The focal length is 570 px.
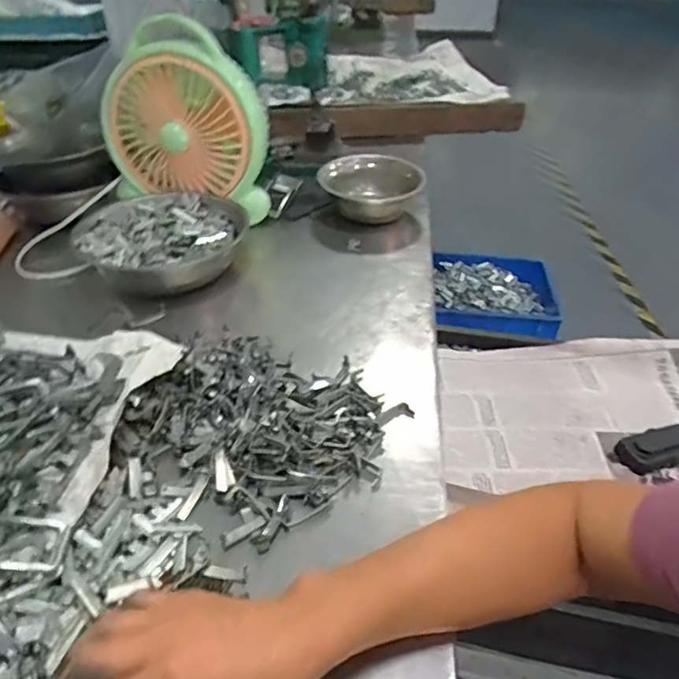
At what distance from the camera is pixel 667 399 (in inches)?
30.91

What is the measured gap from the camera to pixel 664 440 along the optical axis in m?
0.718

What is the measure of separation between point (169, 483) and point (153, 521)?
34 millimetres

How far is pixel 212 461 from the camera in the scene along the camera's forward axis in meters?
0.447

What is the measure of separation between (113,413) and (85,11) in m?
1.129

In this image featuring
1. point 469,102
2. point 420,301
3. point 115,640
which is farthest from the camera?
point 469,102

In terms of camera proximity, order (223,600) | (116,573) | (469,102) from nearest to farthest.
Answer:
(223,600) < (116,573) < (469,102)

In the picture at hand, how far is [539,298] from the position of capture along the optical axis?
5.713 feet

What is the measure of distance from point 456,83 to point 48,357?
95.4cm

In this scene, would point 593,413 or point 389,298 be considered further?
point 593,413

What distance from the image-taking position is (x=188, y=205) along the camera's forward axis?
0.714 meters

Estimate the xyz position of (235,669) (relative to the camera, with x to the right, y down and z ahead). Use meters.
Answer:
(-0.051, 0.163, 0.280)

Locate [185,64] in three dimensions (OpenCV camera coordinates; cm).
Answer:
(-17.7, -31.7, 65.3)

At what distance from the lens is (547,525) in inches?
13.89

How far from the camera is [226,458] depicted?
44.4 centimetres

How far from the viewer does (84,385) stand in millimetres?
497

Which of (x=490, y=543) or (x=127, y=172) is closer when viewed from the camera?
(x=490, y=543)

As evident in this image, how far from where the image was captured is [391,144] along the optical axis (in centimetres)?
107.2

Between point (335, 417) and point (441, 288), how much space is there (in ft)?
4.091

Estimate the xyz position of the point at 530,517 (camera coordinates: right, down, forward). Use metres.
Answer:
(0.119, 0.111, 0.355)

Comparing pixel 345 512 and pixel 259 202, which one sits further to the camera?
pixel 259 202

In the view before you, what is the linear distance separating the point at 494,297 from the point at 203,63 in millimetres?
1176

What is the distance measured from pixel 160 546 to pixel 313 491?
11.4 cm
